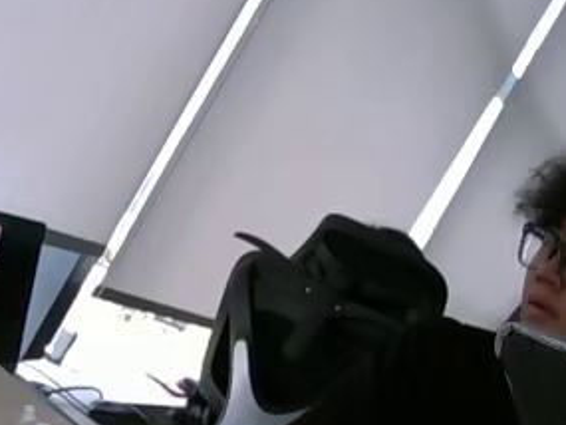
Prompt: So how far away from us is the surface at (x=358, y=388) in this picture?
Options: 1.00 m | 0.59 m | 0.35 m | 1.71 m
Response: 1.00 m

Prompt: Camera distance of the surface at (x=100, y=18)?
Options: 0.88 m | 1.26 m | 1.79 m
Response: 1.26 m

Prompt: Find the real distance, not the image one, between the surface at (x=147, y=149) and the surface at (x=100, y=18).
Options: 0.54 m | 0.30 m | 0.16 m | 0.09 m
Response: 0.30 m

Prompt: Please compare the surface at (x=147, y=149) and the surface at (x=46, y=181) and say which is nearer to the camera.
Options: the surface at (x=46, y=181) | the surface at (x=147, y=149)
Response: the surface at (x=46, y=181)

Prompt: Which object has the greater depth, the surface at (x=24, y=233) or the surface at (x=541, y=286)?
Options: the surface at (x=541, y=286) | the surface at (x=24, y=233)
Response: the surface at (x=24, y=233)

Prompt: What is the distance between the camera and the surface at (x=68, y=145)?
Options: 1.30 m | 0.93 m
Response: 1.30 m

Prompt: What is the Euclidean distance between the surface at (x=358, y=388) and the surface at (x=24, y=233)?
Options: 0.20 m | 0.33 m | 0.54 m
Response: 0.54 m

